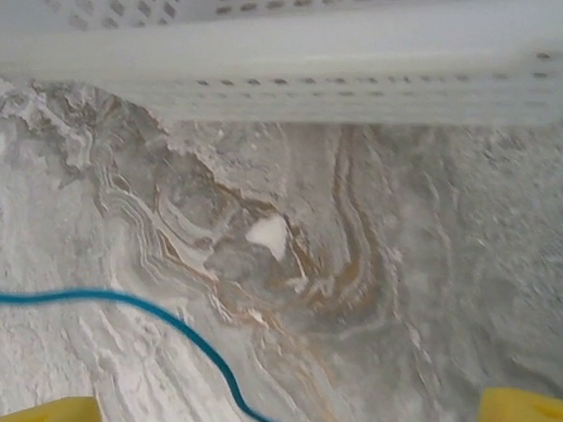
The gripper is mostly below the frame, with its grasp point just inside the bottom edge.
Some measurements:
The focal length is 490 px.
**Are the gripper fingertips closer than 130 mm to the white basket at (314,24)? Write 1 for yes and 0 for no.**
1

